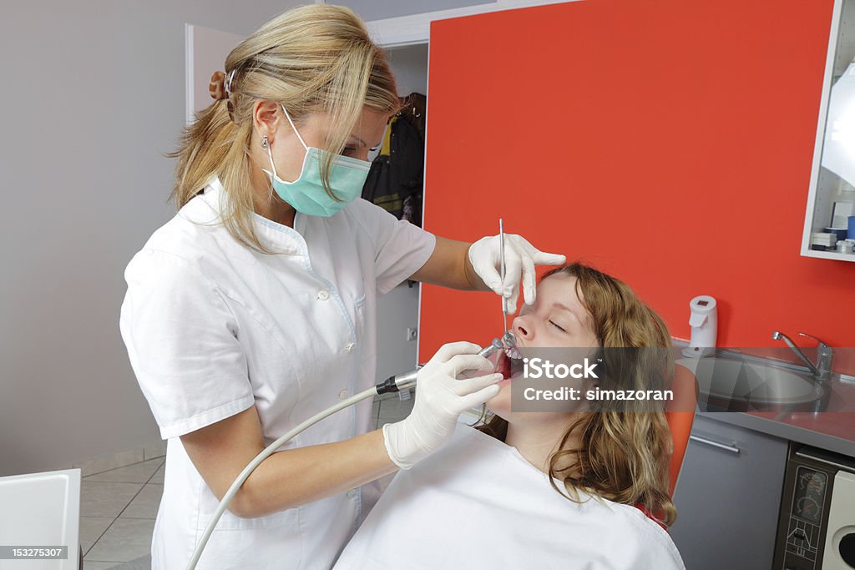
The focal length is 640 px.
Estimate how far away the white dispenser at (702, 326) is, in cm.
224.8
